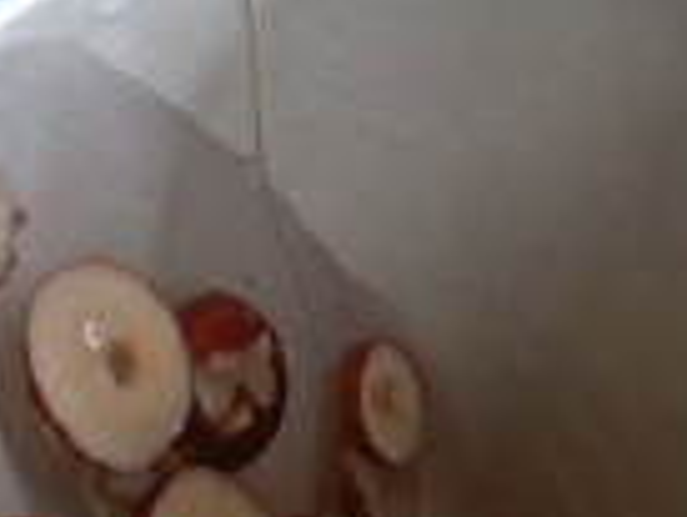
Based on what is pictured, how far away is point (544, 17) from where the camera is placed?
105mm

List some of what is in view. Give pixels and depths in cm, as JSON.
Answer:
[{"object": "cup", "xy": [634, 293], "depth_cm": 11.8}]

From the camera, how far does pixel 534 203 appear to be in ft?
0.397

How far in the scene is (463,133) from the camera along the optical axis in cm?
11.7

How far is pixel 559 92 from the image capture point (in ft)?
0.363

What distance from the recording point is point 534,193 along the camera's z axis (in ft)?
0.394

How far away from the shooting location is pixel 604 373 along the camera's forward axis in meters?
0.126

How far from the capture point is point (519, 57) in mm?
110
